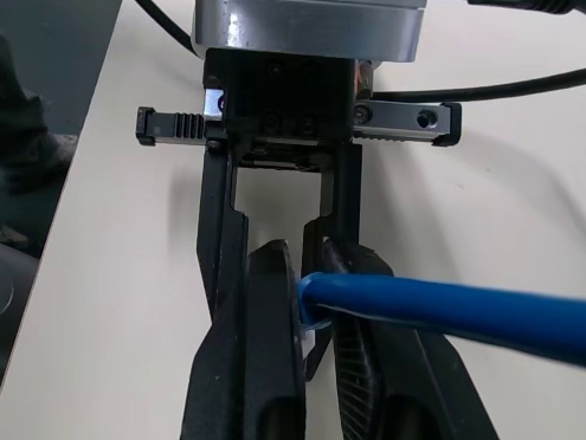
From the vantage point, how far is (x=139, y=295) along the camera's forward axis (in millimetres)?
170

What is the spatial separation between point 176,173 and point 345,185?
0.304 feet

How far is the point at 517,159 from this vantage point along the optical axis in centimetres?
22.4

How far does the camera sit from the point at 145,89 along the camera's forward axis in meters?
0.231

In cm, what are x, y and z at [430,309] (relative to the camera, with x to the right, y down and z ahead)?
(1.7, 1.1, 5.8)

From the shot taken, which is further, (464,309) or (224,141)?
(224,141)

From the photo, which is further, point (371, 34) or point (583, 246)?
point (583, 246)

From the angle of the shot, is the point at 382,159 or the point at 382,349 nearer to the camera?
the point at 382,349

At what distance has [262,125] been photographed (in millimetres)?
126

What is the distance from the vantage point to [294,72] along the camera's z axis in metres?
0.124

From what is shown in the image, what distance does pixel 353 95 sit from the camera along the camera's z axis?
0.127 meters

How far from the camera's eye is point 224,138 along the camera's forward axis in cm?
13.4

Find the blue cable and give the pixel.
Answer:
(477, 311)

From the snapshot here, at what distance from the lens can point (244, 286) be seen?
0.254 ft

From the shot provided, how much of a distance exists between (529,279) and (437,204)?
1.81 inches

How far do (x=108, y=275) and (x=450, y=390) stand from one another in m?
0.144

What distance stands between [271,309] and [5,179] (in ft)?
3.301

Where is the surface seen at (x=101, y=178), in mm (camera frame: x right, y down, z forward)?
(-84, -18, 199)
